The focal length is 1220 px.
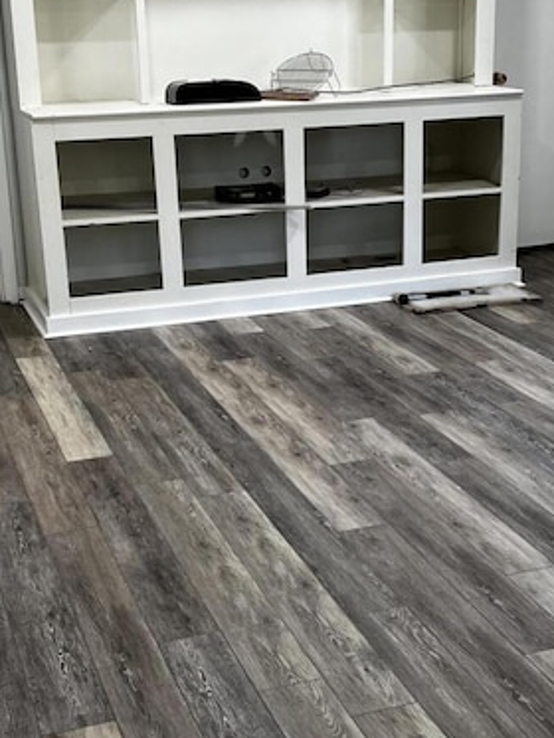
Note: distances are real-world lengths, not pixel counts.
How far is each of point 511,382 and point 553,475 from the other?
2.93 ft

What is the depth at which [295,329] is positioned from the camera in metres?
5.20

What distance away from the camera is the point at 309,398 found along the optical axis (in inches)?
171

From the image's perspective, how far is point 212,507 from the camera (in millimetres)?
3455

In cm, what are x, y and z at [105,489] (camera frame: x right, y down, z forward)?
(-50, 35, 359)

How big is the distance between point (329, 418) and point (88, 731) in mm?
1862

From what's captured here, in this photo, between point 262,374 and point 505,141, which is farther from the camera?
point 505,141

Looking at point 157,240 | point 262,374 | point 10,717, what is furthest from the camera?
point 157,240

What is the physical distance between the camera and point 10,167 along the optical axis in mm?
5520

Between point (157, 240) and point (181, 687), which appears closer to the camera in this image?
point (181, 687)

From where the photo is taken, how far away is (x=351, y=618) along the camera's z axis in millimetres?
2850

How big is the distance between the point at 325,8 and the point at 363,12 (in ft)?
0.62

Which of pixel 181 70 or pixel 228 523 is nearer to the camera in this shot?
pixel 228 523

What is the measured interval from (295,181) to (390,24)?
895 mm

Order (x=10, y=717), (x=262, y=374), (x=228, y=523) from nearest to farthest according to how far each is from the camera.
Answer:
(x=10, y=717), (x=228, y=523), (x=262, y=374)

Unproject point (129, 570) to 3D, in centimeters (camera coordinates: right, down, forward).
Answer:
(-37, 51, 310)

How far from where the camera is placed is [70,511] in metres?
3.45

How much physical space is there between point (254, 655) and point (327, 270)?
3.18m

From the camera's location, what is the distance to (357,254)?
5843mm

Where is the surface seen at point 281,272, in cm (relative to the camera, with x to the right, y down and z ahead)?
(3, -45, 566)

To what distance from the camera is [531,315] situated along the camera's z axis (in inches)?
210

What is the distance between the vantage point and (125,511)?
344cm

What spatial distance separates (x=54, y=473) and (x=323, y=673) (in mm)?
1370
